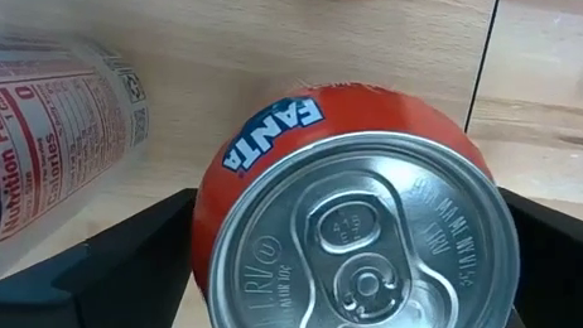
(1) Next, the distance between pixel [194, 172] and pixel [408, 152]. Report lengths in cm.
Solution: About 12.7 cm.
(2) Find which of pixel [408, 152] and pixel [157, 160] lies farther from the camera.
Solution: Pixel [157, 160] is farther.
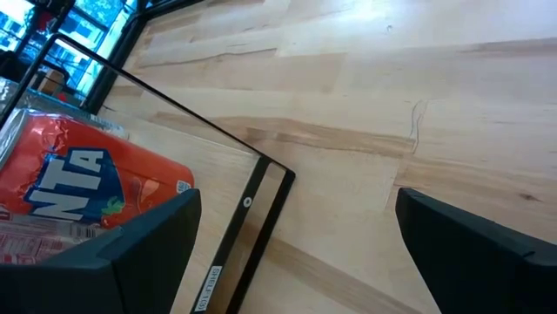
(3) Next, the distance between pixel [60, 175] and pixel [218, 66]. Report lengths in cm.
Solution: About 26.9 cm.
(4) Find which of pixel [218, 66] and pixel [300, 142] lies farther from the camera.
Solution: Pixel [218, 66] is farther.
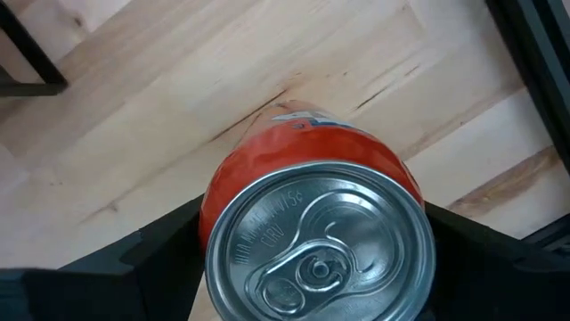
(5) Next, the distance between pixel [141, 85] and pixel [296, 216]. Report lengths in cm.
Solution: About 15.6 cm.
